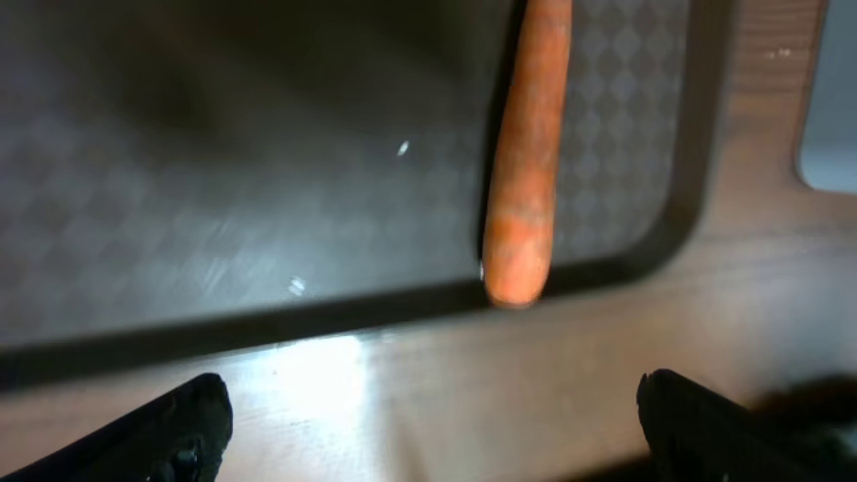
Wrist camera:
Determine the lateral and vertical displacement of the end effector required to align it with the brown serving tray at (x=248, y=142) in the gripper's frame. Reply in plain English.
To center the brown serving tray at (x=248, y=142) on the tool axis, the gripper moves 0.067 metres to the left and 0.035 metres up.
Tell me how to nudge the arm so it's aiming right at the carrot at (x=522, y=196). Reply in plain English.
Approximately 0.035 metres to the right and 0.015 metres up.
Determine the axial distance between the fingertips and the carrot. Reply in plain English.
0.087 metres from the fingertips.
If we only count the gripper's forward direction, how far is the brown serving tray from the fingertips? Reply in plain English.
0.089 metres forward.
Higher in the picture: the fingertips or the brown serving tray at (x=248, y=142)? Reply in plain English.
In the picture, the brown serving tray at (x=248, y=142) appears higher than the fingertips.
